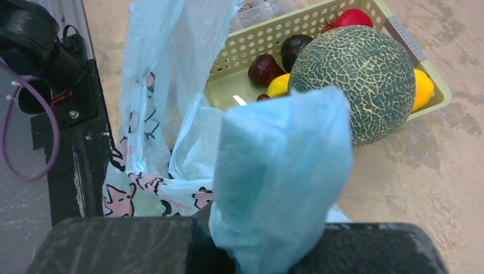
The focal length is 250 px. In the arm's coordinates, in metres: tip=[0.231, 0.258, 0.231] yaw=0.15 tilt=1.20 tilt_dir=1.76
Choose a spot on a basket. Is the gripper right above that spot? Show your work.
Basket: at (230, 91)
Where the gripper would land: (259, 217)
Gap right in the picture ≈ -0.043 m
Gap up in the picture ≈ 0.203 m
Picture right, in the arm's axes = (cos(yaw), sin(yaw)) = (cos(0.15), sin(0.15)) = (0.989, 0.149)
Picture up, in the arm's axes = (-sin(yaw), cos(yaw)) = (-0.149, 0.989)
Move = gap right × picture right + gap up × picture up = -0.043 × (0.989, 0.149) + 0.203 × (-0.149, 0.989) = (-0.073, 0.194) m
New position = tip + move = (0.231, 0.258) + (-0.073, 0.194) = (0.158, 0.452) m
Distance to move = √((-0.073)² + 0.194²) = 0.207 m
Lined up (within 0.02 m)? 0.207 ≥ 0.02, so no
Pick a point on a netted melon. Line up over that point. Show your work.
Netted melon: at (353, 59)
Where the gripper would land: (259, 217)
Gap right in the picture ≈ 0.088 m
Gap up in the picture ≈ 0.104 m
Picture right, in the arm's axes = (cos(yaw), sin(yaw)) = (cos(0.15), sin(0.15)) = (0.989, 0.149)
Picture up, in the arm's axes = (-sin(yaw), cos(yaw)) = (-0.149, 0.989)
Move = gap right × picture right + gap up × picture up = 0.088 × (0.989, 0.149) + 0.104 × (-0.149, 0.989) = (0.072, 0.116) m
New position = tip + move = (0.231, 0.258) + (0.072, 0.116) = (0.303, 0.374) m
Distance to move = √(0.072² + 0.116²) = 0.137 m
Already lined up (within 0.02 m)? 0.137 ≥ 0.02, so no
